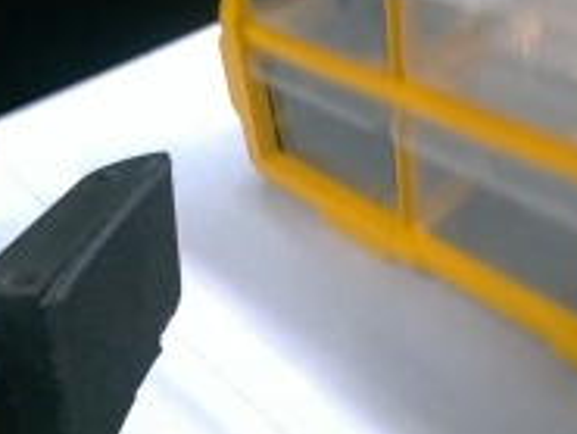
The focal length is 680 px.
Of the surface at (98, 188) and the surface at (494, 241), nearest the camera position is the surface at (98, 188).
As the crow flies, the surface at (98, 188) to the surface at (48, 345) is 0.025 m.
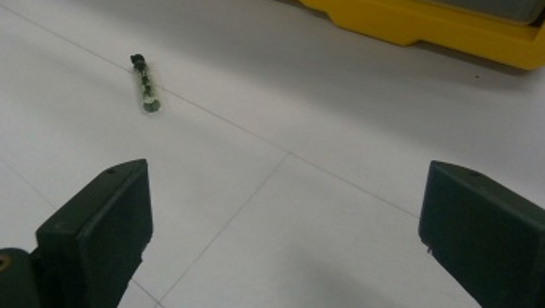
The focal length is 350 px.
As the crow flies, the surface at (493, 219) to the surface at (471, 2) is 0.174 m.
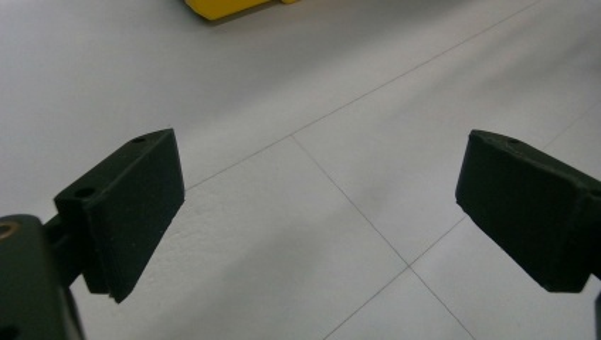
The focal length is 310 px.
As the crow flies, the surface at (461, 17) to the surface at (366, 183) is 0.190 m.
